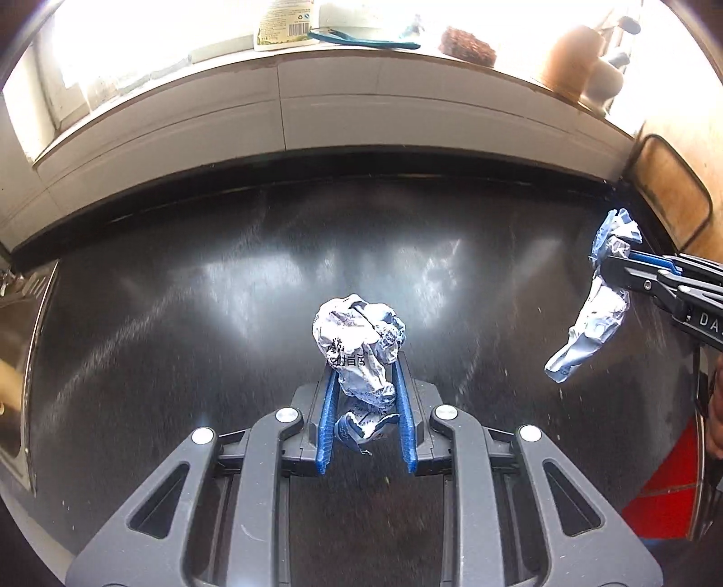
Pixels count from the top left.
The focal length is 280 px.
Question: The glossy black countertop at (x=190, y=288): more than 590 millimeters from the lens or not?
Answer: No

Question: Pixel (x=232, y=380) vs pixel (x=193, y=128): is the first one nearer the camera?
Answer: Yes

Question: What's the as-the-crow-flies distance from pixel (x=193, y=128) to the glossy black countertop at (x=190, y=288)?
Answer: 199 millimeters

